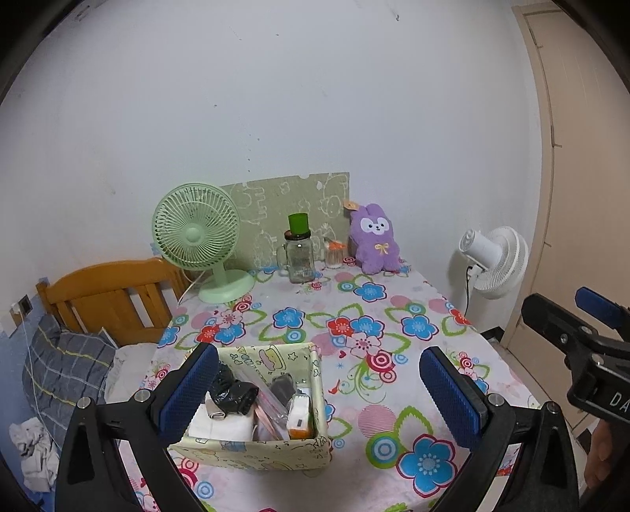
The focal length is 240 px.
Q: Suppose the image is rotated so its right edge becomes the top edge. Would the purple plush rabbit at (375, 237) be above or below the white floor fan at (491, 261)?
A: below
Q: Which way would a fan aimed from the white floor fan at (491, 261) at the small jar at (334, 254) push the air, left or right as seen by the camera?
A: left
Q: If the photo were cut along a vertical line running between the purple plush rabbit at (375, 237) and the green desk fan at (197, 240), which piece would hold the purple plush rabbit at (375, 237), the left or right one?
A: right
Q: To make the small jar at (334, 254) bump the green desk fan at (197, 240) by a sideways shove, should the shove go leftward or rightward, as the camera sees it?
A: leftward
